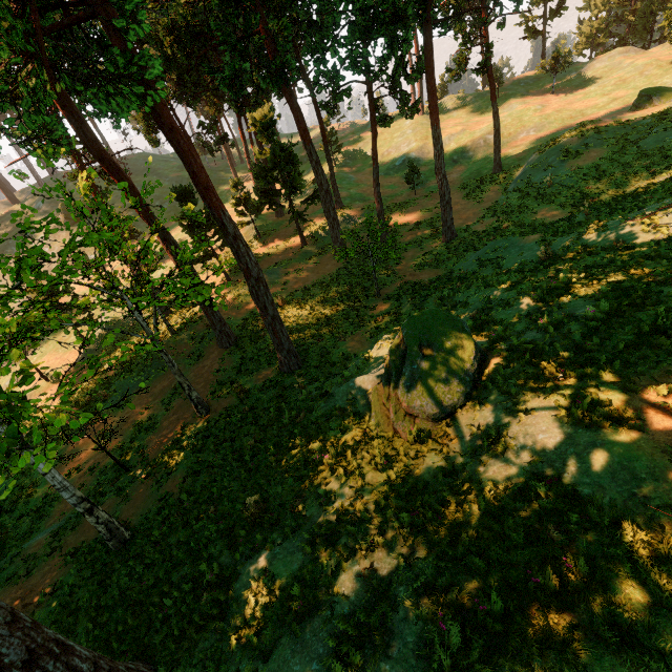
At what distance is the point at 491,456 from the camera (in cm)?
740

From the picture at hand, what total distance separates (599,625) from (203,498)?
11693 millimetres

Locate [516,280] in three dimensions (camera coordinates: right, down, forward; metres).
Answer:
(7.72, -2.36, 14.40)

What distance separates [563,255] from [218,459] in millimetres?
16904

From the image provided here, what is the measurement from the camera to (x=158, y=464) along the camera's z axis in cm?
1526

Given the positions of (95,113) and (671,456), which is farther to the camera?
(95,113)

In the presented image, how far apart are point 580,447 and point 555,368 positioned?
233 cm

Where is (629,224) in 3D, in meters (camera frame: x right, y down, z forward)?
(11.59, -4.41, 13.27)

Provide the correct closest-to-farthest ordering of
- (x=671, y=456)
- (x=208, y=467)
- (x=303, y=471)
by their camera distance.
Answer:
(x=671, y=456)
(x=303, y=471)
(x=208, y=467)

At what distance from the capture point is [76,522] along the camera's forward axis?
1409cm

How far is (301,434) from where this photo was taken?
1216cm

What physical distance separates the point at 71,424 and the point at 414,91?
72526 mm

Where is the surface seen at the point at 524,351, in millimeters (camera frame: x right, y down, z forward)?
(4983, 403, 8883)

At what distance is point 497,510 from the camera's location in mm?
6223

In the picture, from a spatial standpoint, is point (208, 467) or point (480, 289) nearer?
point (208, 467)

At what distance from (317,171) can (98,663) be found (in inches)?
1035

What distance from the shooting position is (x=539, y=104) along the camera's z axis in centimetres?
4094

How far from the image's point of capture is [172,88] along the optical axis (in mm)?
51625

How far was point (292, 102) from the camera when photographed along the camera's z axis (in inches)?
872

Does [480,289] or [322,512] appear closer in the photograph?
[322,512]

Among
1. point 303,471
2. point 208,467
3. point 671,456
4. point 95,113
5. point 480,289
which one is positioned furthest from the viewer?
point 95,113

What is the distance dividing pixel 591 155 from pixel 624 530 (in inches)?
1165

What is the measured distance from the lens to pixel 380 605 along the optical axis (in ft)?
18.9
